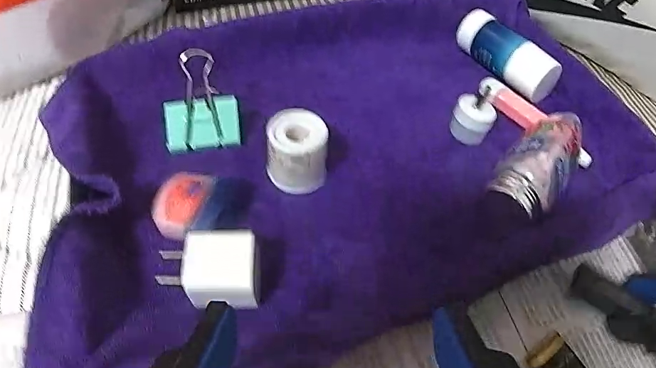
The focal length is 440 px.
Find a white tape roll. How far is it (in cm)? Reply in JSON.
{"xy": [297, 132], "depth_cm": 21.5}
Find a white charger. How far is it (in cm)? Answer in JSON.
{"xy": [218, 260], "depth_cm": 17.1}
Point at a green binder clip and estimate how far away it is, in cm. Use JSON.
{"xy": [193, 126], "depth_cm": 23.4}
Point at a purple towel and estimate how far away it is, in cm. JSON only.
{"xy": [391, 241], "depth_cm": 21.1}
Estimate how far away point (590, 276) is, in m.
0.194
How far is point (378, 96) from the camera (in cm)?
27.5
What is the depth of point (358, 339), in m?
0.174
